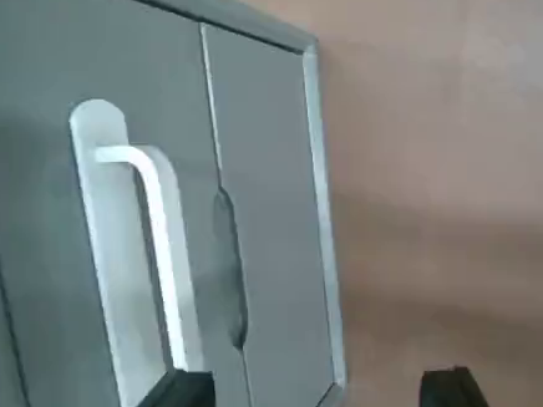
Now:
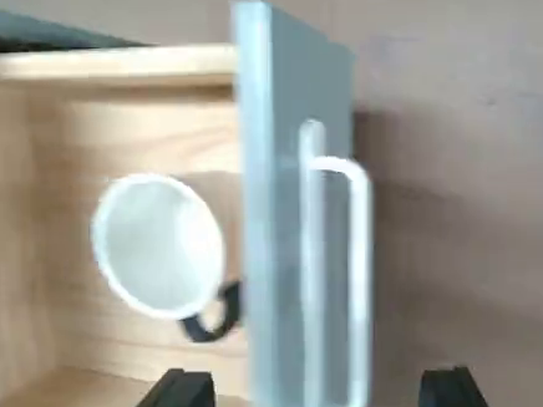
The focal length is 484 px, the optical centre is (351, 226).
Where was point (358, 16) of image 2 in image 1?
out of view
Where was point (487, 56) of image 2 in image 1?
out of view
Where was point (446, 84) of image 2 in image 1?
out of view
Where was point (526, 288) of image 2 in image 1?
out of view
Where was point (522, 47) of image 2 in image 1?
out of view
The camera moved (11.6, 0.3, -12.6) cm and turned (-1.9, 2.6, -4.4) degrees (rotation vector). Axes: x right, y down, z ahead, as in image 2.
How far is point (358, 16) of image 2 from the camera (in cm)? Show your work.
In image 1: out of view, so can't triangulate
Estimated depth ≈ 49.9 cm
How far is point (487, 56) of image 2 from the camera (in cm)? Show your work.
In image 1: out of view, so can't triangulate
Estimated depth ≈ 47.1 cm
